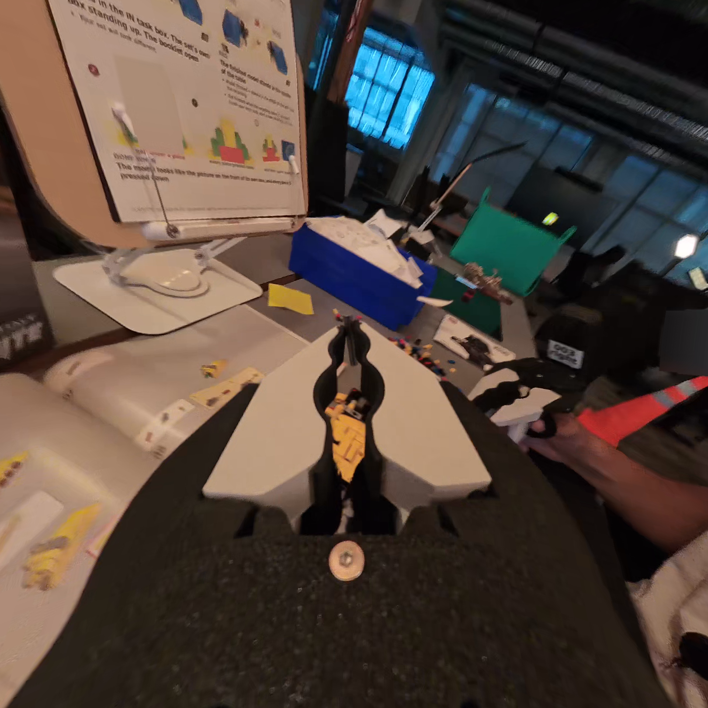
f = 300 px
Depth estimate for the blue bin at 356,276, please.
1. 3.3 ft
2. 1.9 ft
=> 2
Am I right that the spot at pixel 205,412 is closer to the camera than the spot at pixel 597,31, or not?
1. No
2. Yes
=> 2
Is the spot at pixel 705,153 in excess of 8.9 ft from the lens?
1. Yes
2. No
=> 1
